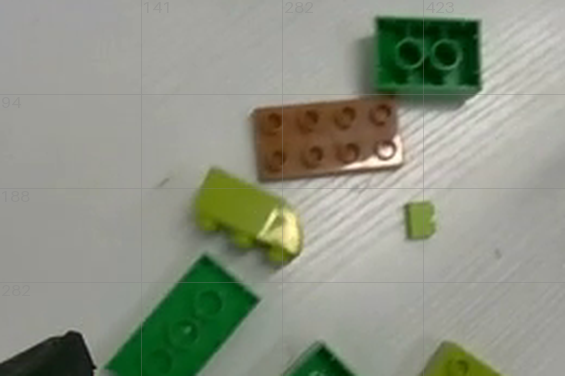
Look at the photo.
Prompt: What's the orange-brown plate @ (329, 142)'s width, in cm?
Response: 3.1

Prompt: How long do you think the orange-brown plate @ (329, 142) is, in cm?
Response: 6.3

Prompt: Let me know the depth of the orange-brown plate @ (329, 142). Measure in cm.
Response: 37.1

